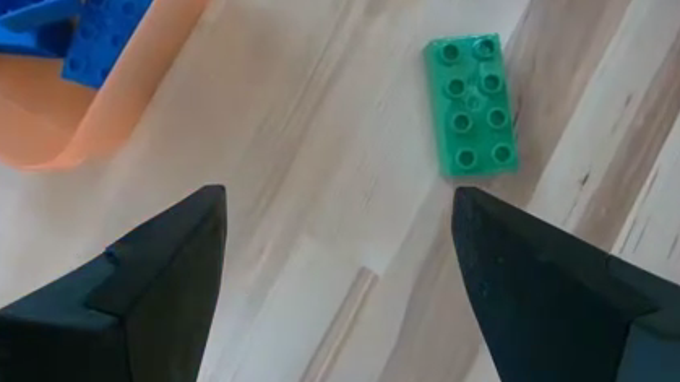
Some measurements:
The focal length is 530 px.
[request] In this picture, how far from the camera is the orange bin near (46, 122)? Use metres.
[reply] 0.266 metres
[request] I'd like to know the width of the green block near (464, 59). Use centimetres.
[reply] 3.3 centimetres
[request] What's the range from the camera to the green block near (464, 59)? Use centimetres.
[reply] 24.0 centimetres
